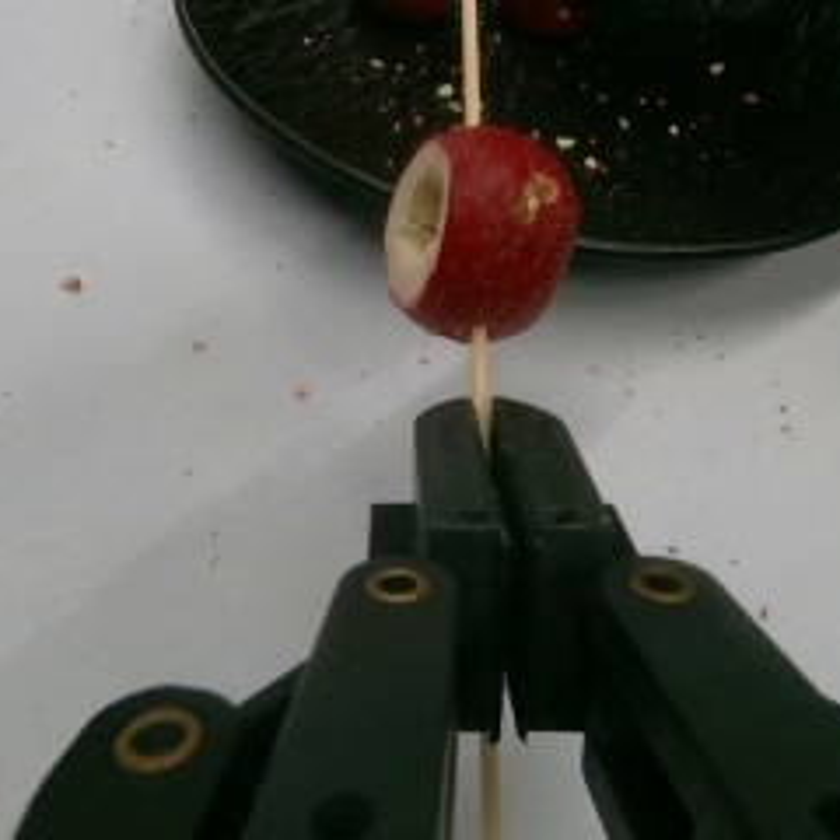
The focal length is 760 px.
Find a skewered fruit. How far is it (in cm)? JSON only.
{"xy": [484, 229], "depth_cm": 8.6}
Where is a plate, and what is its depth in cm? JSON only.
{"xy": [743, 141], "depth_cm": 20.0}
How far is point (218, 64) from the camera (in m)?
0.175
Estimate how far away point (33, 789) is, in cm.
11.0
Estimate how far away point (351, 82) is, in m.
0.194
